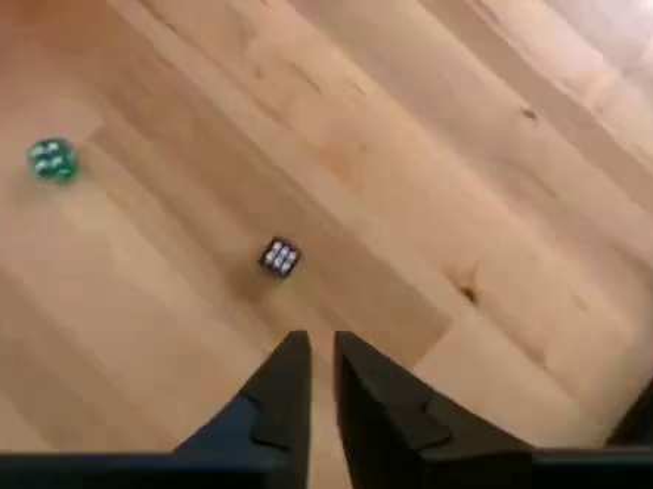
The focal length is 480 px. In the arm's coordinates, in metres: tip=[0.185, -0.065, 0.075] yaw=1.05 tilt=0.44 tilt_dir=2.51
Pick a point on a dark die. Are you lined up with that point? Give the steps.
Dark die: at (279, 257)
Going straight down, the gripper lands at: (296, 326)
Offset right in the picture ≈ -0.007 m
Offset up in the picture ≈ 0.028 m
Picture right, in the arm's axes = (cos(yaw), sin(yaw)) = (cos(1.05), sin(1.05)) = (0.498, 0.867)
Picture up, in the arm's axes = (-sin(yaw), cos(yaw)) = (-0.867, 0.498)
Move = offset right × picture right + offset up × picture up = -0.007 × (0.498, 0.867) + 0.028 × (-0.867, 0.498) = (-0.028, 0.008) m
New position = tip + move = (0.185, -0.065) + (-0.028, 0.008) = (0.157, -0.057) m
Distance to move = √((-0.028)² + 0.008²) = 0.029 m
Lined up (within 0.02 m)? 0.029 ≥ 0.02, so no
